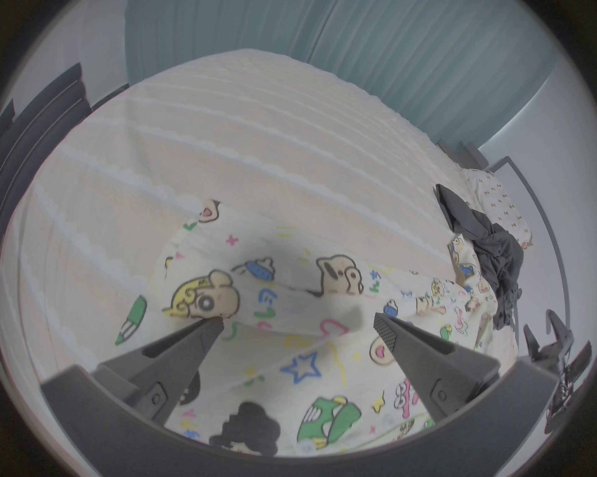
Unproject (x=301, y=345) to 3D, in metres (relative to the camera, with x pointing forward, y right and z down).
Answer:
(0.098, 0.002, 0.073)

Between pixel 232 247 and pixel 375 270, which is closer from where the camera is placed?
pixel 232 247

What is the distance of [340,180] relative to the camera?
0.200m

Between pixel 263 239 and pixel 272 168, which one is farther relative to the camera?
pixel 272 168

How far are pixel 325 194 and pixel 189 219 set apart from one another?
140 millimetres

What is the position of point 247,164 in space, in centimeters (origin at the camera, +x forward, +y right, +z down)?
(16.0, -5.4, -8.0)

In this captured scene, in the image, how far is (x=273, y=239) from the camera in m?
0.124

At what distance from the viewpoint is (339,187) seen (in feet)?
0.634

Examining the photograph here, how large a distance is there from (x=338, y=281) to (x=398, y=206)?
18.5 cm

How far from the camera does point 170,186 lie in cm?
12.2

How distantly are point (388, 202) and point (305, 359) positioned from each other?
22.8cm

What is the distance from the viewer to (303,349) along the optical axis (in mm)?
98

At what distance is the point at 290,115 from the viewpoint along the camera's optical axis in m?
0.239

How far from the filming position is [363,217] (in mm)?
185

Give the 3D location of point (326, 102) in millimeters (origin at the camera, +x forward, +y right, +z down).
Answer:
(333, 75, -349)

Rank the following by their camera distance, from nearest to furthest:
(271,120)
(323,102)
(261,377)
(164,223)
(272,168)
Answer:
(261,377)
(164,223)
(272,168)
(271,120)
(323,102)

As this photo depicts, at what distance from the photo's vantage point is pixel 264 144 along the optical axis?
0.603 feet

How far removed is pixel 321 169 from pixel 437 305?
23.5 centimetres

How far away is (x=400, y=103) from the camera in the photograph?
33.16 inches

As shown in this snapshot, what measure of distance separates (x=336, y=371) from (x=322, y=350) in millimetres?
21

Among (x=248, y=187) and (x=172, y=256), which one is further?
(x=248, y=187)

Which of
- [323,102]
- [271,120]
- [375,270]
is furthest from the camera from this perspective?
[323,102]

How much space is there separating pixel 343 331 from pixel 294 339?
36 mm
